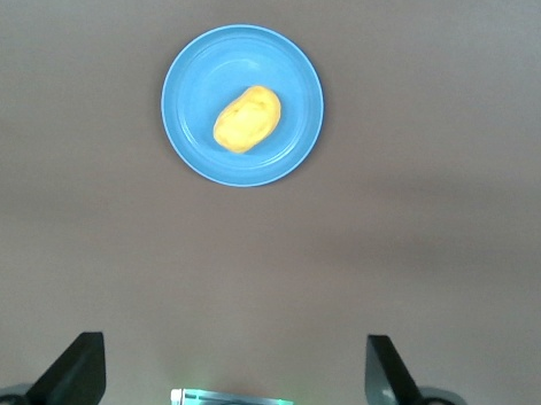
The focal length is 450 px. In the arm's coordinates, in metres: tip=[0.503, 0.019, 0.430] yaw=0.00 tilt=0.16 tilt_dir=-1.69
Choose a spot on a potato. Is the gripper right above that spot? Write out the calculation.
Potato: pixel (248, 119)
Where the gripper would land: (263, 141)
Offset right in the picture ≈ -0.016 m
Offset up in the picture ≈ 0.033 m
Picture right, in the arm's axes = (cos(yaw), sin(yaw)) = (cos(0.00), sin(0.00)) = (1.000, 0.000)
Picture up, in the arm's axes = (-sin(yaw), cos(yaw)) = (0.000, 1.000)
Move = offset right × picture right + offset up × picture up = -0.016 × (1.000, 0.000) + 0.033 × (0.000, 1.000) = (-0.016, 0.033) m
New position = tip + move = (0.503, 0.019) + (-0.016, 0.033) = (0.487, 0.052) m
Length of the move = √((-0.016)² + 0.033²) = 0.037 m
Lined up (within 0.02 m)? 0.037 ≥ 0.02, so no
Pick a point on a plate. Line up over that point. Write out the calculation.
Plate: pixel (192, 100)
Where the gripper would land: (263, 141)
Offset right in the picture ≈ -0.089 m
Offset up in the picture ≈ 0.053 m
Picture right, in the arm's axes = (cos(yaw), sin(yaw)) = (cos(0.00), sin(0.00)) = (1.000, 0.000)
Picture up, in the arm's axes = (-sin(yaw), cos(yaw)) = (0.000, 1.000)
Move = offset right × picture right + offset up × picture up = -0.089 × (1.000, 0.000) + 0.053 × (0.000, 1.000) = (-0.089, 0.053) m
New position = tip + move = (0.503, 0.019) + (-0.089, 0.053) = (0.414, 0.072) m
Length of the move = √((-0.089)² + 0.053²) = 0.104 m
Lined up before moving (within 0.02 m)? 0.104 ≥ 0.02, so no
